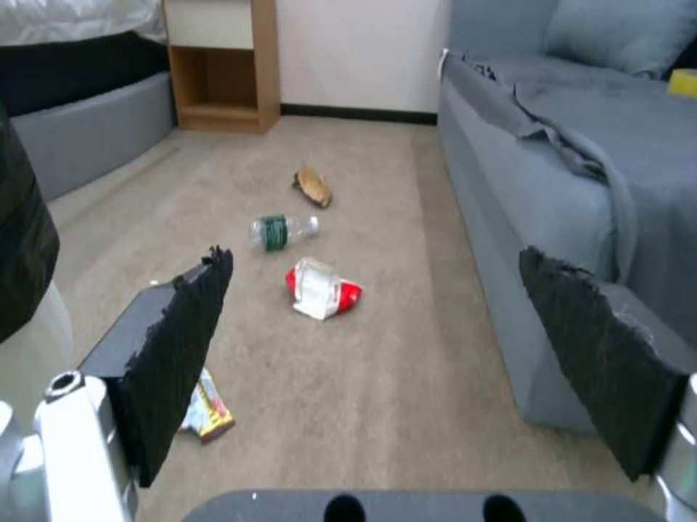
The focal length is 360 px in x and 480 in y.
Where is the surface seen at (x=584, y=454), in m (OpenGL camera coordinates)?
(0.345, -0.212, -0.513)

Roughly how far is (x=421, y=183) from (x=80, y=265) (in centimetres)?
101.1

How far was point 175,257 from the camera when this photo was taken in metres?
0.86

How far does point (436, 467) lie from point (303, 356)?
0.27 m

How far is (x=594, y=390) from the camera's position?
0.309 feet

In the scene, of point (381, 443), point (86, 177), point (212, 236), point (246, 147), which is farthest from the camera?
point (246, 147)

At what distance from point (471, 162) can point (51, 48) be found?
123.6 cm

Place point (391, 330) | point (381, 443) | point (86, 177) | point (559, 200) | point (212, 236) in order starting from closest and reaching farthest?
point (559, 200)
point (381, 443)
point (391, 330)
point (212, 236)
point (86, 177)

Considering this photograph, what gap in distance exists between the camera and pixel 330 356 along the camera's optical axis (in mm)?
642

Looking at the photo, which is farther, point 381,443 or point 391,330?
point 391,330

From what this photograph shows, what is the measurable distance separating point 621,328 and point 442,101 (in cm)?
146.0

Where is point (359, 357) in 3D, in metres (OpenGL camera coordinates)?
(0.019, -0.131, -0.641)

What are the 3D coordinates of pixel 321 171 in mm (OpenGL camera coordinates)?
(-105, 252, -1309)

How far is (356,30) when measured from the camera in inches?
67.26

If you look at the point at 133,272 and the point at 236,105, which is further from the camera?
the point at 236,105

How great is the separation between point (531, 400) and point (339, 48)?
1579 millimetres

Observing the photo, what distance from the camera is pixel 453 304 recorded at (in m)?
0.76

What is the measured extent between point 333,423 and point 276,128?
1.38m

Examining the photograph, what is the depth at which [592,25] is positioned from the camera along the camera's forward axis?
1.12 m

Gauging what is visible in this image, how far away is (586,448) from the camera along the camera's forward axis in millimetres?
521

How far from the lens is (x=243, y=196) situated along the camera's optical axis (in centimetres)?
112.8

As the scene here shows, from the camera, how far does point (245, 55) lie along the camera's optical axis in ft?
5.83

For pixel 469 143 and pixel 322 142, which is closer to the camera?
pixel 469 143
